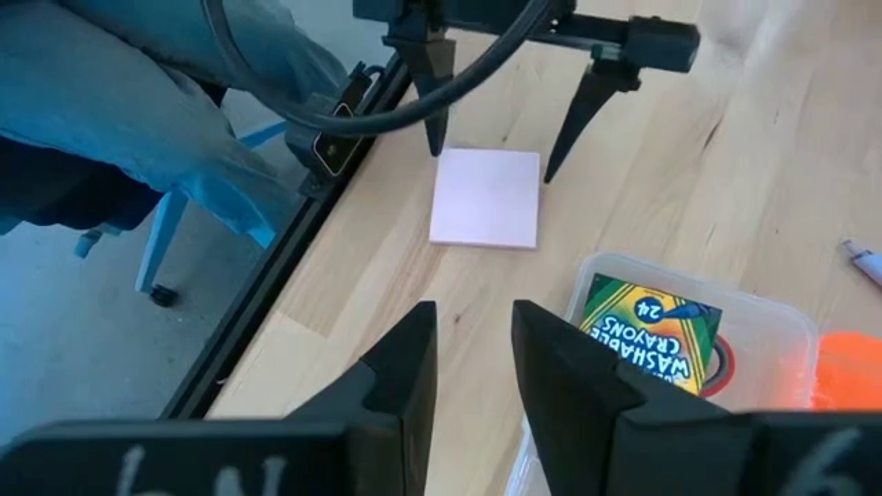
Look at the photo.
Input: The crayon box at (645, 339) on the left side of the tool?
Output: No.
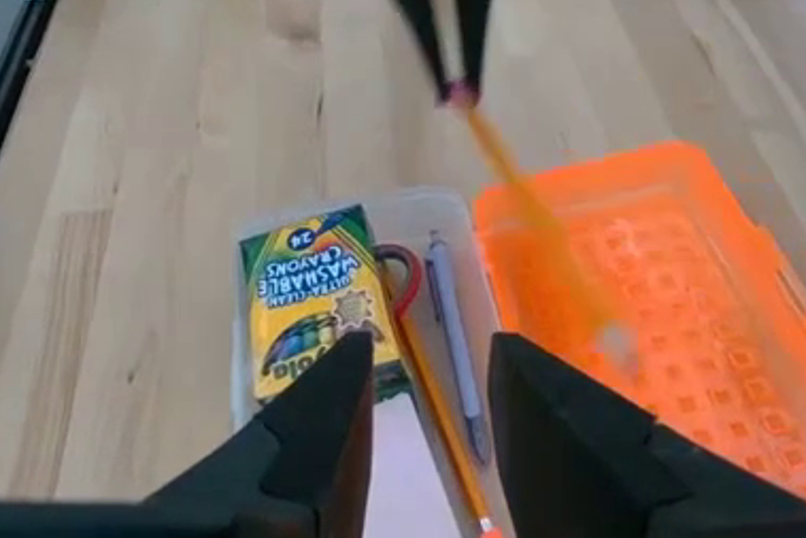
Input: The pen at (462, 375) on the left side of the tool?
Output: No.
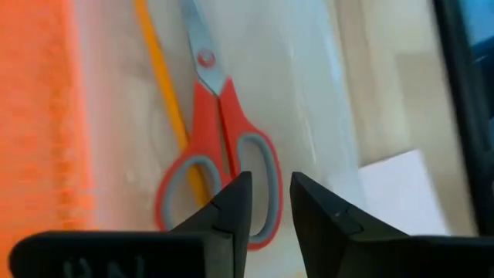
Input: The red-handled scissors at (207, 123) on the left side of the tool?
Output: Yes.
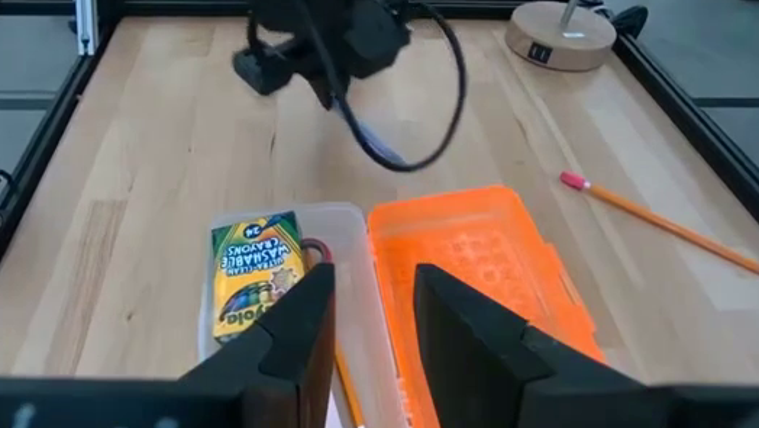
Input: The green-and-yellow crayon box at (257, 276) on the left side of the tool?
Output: Yes.
